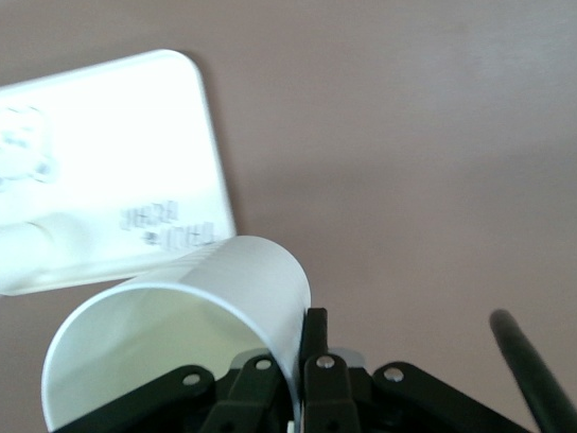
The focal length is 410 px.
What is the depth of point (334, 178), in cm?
40.7
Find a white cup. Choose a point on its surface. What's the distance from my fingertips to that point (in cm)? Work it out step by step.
Where the fingertips would meet: pixel (303, 329), depth ≈ 16.4 cm
White cup: pixel (229, 299), depth ≈ 12.6 cm
Forward = object depth - fingertip depth = 12.6 - 16.4 = -3.8 cm
Right of the fingertips ≈ -2.0 cm
Down from the fingertips ≈ -2.3 cm
Straight-line distance = sqrt(forward^2 + right^2 + down^2) = sqrt((-3.8)^2 + (-2.0)^2 + (-2.3)^2) = 4.9 cm
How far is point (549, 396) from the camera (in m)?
0.12
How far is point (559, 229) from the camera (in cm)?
38.6
